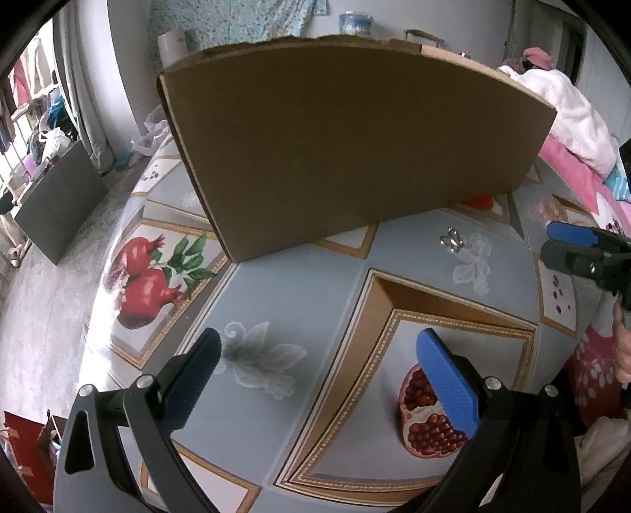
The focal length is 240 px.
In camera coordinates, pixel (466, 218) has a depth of 6.5 inches.
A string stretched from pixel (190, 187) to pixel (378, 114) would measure 6.8 inches.
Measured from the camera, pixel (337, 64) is 2.5 inches away.
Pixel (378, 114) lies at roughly 3.5 inches from the camera.
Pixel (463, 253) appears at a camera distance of 5.8 inches.
